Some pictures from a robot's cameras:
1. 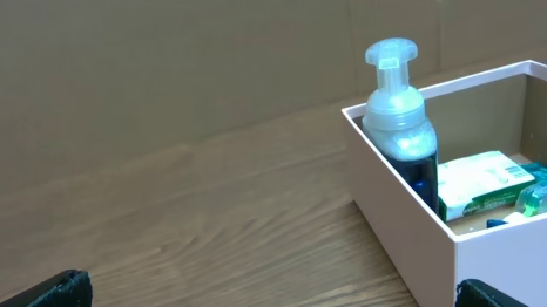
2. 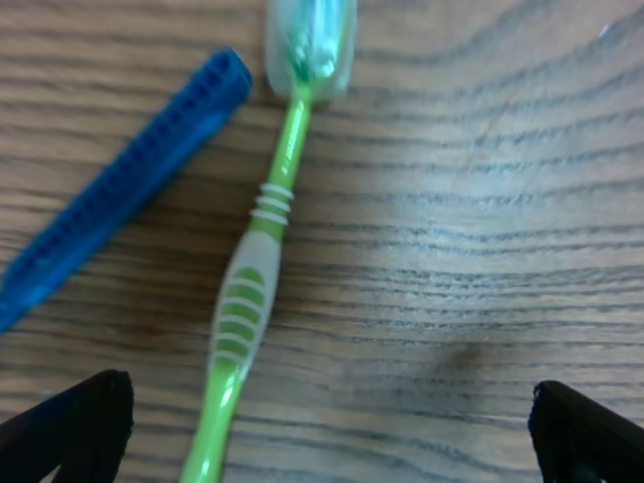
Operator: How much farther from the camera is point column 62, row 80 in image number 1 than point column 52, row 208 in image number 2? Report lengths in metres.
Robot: 0.41 m.
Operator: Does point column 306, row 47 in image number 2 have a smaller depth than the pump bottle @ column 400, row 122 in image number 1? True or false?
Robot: True.
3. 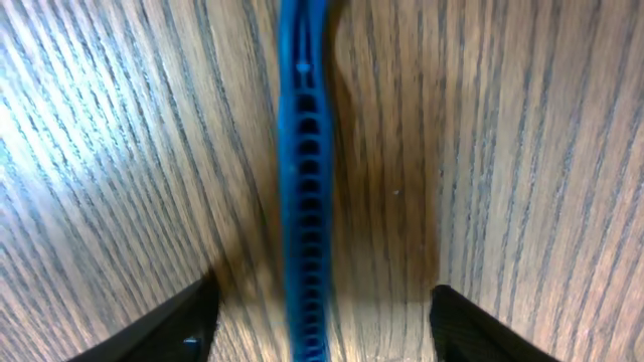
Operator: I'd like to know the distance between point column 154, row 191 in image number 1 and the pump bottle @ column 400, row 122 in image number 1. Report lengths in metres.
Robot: About 0.34 m.
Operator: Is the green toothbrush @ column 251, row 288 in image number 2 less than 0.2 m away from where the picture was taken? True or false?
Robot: True.
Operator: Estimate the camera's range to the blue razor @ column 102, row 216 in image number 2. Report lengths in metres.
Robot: About 0.11 m.
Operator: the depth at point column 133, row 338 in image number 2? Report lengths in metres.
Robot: About 0.12 m.
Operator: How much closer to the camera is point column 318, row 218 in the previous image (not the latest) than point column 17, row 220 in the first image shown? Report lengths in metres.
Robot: 0.39 m.
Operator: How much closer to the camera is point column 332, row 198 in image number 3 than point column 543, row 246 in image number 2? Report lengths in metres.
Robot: 0.03 m.
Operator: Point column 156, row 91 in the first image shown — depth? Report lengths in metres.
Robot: About 0.56 m.
